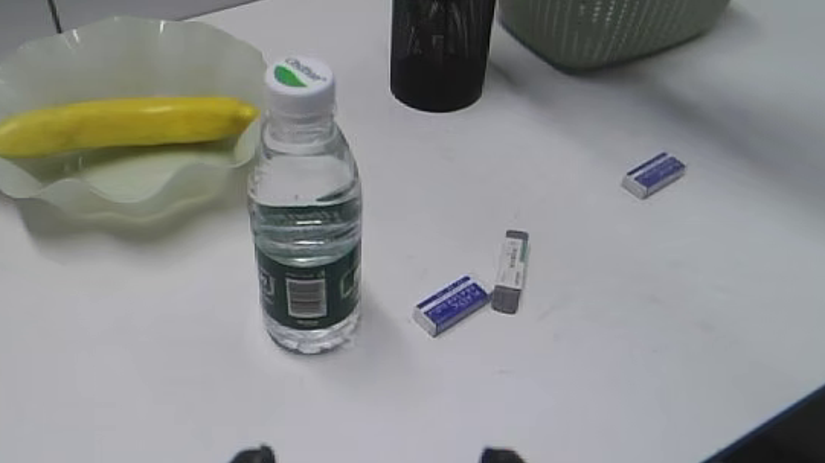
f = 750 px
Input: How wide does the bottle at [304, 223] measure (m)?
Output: I'd say 0.056 metres.
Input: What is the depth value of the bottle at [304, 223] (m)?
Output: The camera is 0.364 metres from the bottle at [304, 223].
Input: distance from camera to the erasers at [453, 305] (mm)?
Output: 454 millimetres or so.
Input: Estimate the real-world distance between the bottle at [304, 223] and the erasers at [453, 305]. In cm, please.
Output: I'd say 12.9 centimetres.
